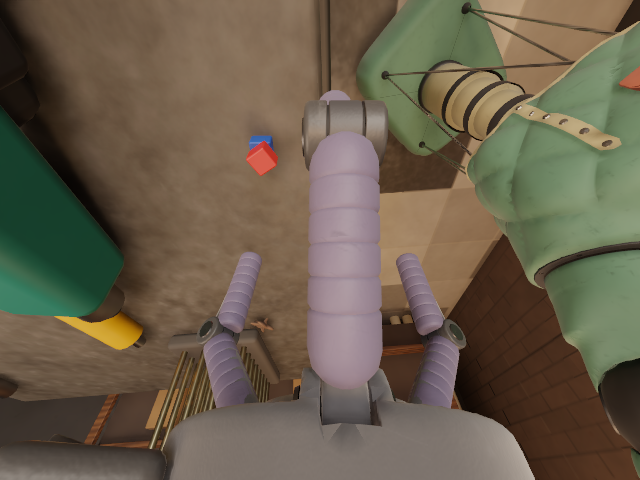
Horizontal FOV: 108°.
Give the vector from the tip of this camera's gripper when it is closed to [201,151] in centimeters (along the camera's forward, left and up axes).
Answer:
(24.9, 20.0, 13.6)

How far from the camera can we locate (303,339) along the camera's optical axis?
88.8cm

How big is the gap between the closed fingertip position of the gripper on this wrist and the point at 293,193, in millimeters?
329

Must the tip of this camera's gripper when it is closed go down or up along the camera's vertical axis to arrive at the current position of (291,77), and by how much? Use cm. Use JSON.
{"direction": "up", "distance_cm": 21.4}

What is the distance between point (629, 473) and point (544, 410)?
1.380ft

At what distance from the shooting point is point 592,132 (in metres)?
0.299

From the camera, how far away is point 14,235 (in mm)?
276

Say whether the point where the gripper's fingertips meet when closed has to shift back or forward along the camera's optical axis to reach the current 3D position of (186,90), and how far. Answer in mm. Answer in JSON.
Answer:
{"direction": "forward", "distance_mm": 191}

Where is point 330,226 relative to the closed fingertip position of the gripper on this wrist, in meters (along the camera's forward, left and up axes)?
(-0.091, 0.004, -0.007)

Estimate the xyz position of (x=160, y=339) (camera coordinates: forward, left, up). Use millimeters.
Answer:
(818, 563, -351)

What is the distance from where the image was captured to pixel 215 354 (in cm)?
10.0

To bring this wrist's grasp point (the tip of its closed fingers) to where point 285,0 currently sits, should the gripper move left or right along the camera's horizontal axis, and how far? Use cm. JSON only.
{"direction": "left", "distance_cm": 4.6}

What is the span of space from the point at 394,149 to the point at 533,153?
0.996 metres

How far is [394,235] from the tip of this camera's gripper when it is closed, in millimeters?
1680

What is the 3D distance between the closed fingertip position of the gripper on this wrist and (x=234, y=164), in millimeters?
331

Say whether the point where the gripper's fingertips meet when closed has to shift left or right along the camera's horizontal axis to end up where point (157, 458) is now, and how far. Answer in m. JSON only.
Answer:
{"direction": "left", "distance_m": 0.031}

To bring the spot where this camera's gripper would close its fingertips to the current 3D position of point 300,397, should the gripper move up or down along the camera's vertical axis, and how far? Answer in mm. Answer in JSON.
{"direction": "down", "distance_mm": 36}

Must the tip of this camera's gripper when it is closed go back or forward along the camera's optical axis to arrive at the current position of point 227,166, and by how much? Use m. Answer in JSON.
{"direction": "forward", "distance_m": 0.269}

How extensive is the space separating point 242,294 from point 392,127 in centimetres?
110.1

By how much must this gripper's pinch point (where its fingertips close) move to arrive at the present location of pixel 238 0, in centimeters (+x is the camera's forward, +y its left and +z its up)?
(13.5, 9.9, 26.5)
